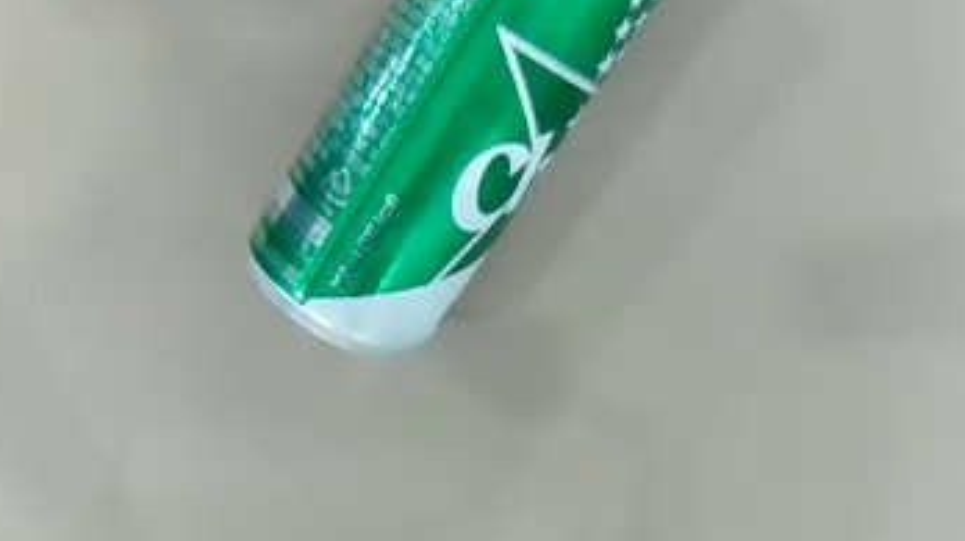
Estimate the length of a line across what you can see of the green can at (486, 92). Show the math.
Actual size ≈ 4.8 cm
Edges: (384, 28), (562, 141)
Size in pixels = √((562 − 384)² + (141 − 28)²) = 211 px
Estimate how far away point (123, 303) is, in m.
0.30
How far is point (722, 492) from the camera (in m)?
0.27
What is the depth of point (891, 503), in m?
0.26
